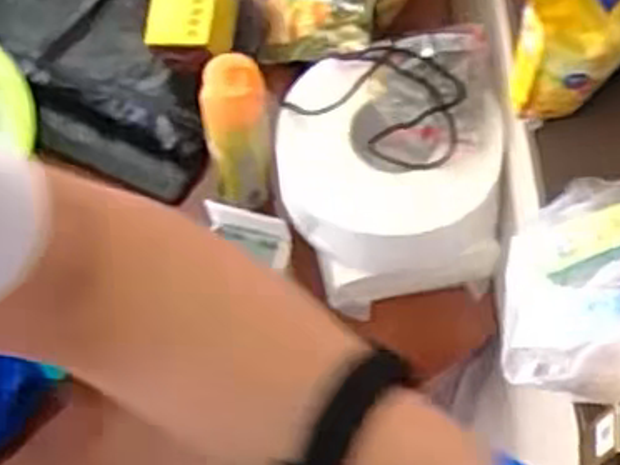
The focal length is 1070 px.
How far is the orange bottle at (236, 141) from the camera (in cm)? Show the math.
Edge pixels: (234, 52), (238, 208)
Real size ≈ 16.1 cm
Size in pixels = √((238 − 234)² + (208 − 52)²) = 156 px
Distance from the camera = focal length × real size ÷ size in pixels = 1070 × 16.1 ÷ 156 = 110.4 cm
